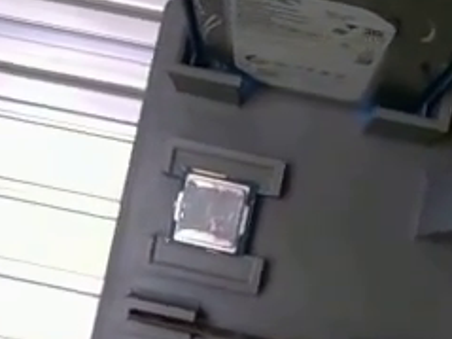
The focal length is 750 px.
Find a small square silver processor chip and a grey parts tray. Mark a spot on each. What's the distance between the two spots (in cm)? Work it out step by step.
Small square silver processor chip: at (214, 205), depth: about 35.3 cm
Grey parts tray: at (331, 338), depth: about 36.4 cm
Offset in the image plane: about 8.5 cm
Depth offset = 36.4 - 35.3 = 1.1 cm
Distance = sqrt(offset in the image plane^2 + depth offset^2) = sqrt(8.5^2 + 1.1^2) = 8.6 cm
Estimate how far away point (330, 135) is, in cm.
36.1
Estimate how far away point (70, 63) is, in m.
0.372
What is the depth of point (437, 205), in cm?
32.6
